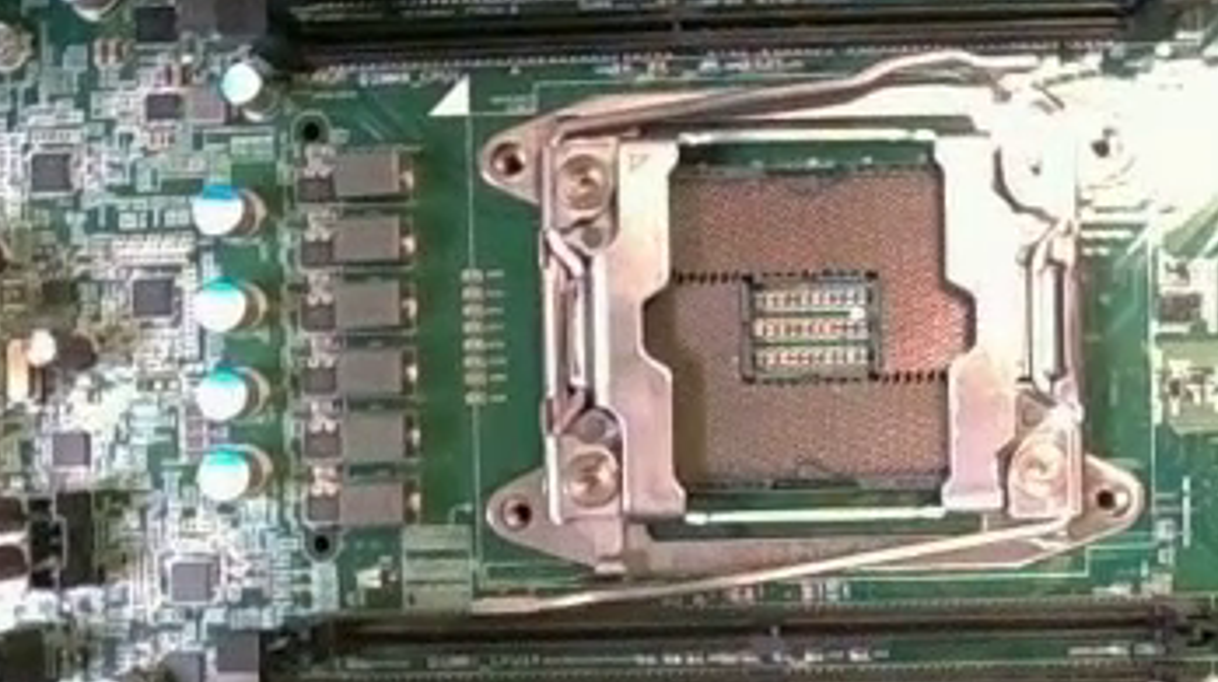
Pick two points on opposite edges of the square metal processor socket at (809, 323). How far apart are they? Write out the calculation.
Real size ≈ 8.3 cm
Edges: (546, 340), (1084, 306)
Apparent size = √((1084 − 546)² + (340 − 306)²) = 539 px
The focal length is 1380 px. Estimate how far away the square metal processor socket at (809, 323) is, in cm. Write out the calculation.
Distance = focal length × real size ÷ apparent size = 1380 × 8.3 ÷ 539 = 21.3 cm
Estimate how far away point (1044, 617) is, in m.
0.213
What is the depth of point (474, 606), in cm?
21.1
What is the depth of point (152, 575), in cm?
22.2
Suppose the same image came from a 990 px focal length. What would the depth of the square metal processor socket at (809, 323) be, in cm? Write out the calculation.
Distance = focal length × real size ÷ apparent size = 990 × 8.3 ÷ 539 = 15.2 cm
